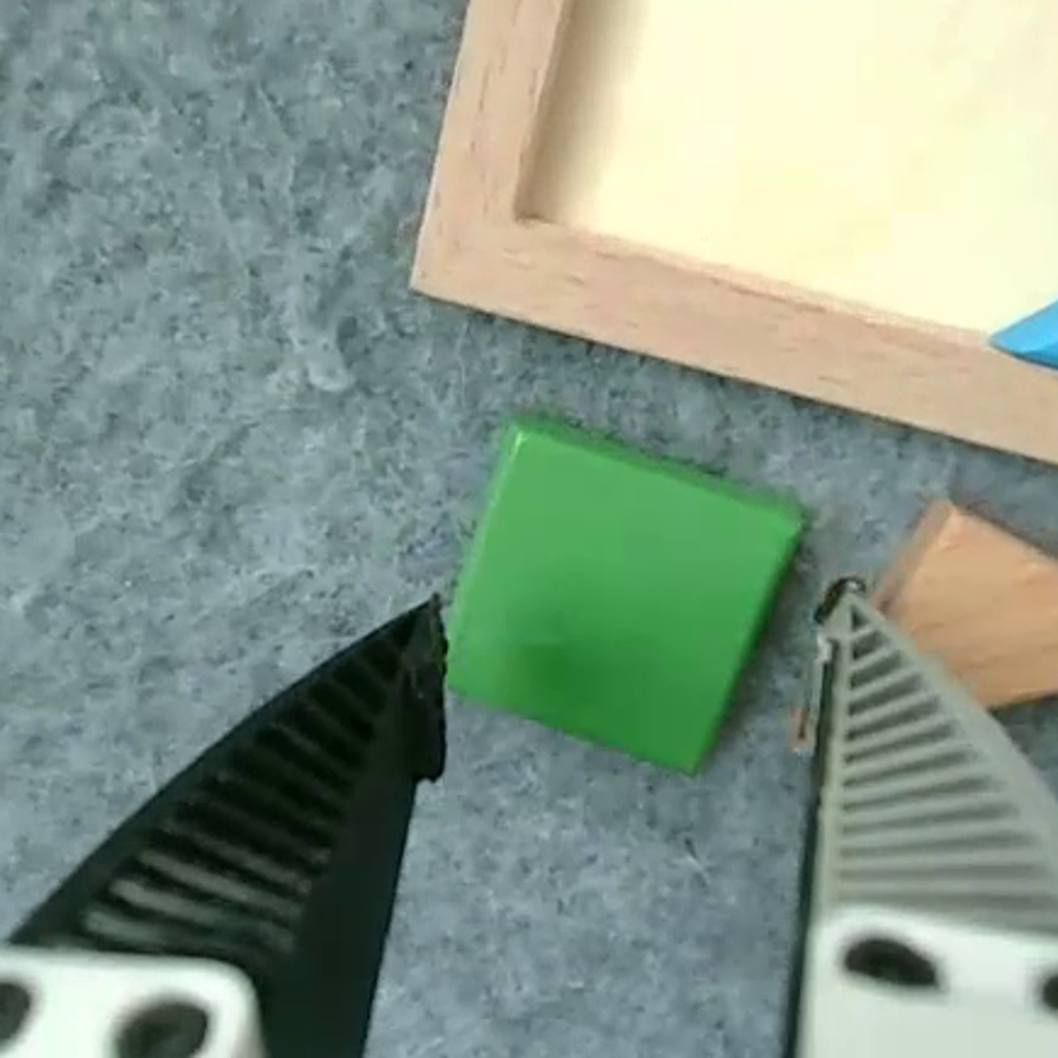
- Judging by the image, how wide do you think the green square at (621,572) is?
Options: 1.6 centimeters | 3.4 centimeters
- 3.4 centimeters
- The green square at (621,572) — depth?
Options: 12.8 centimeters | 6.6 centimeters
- 12.8 centimeters
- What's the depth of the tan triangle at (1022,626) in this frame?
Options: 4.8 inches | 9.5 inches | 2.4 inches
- 4.8 inches
